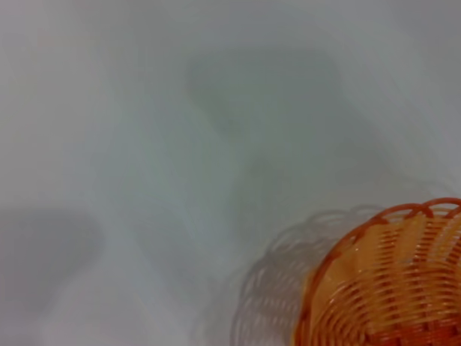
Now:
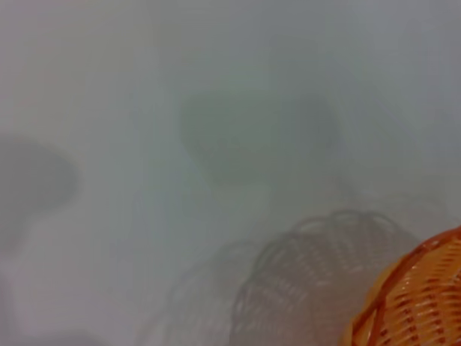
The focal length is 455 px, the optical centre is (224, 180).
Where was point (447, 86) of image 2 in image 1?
out of view
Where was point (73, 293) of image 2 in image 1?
[218, 71]
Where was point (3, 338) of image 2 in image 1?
[191, 99]
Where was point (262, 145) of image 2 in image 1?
out of view
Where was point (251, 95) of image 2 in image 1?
out of view
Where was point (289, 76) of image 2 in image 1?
out of view
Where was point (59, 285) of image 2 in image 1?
[208, 67]
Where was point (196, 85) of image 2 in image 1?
out of view
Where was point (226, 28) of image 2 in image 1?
out of view
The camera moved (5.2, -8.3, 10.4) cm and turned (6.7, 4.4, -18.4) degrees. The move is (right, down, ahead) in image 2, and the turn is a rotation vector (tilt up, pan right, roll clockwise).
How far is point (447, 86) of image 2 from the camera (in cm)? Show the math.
Match in image 1: out of view, so can't triangulate
Depth by eye ≈ 39.0 cm
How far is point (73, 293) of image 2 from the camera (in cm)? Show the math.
Match in image 1: (218, 71)
Lens distortion: small
Corrected for the turn = (218, 71) rotated by (-6.7, -4.4, 18.4) degrees = (210, 123)
Shift in y = 123 − 293 = -170 px
Pixels from centre = 123 − 180 = -57 px
Depth = (focal length × move down − pixels from centre × move ahead) ÷ shift = (455 × (-8.3) − (-57) × 10.4) ÷ (-170) = (-3776.5 − (-592.8)) ÷ (-170) = -3183.7 ÷ (-170) = 18.7 cm
